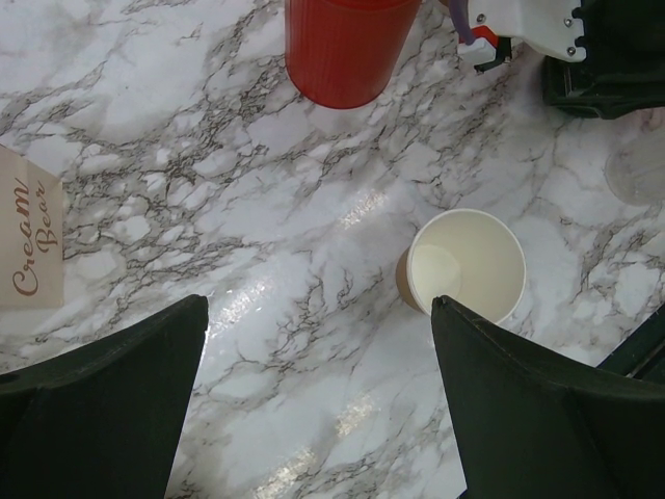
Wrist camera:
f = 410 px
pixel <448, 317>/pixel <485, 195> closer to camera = pixel <448, 317>
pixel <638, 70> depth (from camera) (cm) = 25.8
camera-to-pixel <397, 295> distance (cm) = 37.1
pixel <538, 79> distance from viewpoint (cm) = 41.6
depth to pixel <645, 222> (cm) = 40.7
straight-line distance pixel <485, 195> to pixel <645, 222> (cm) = 17.0
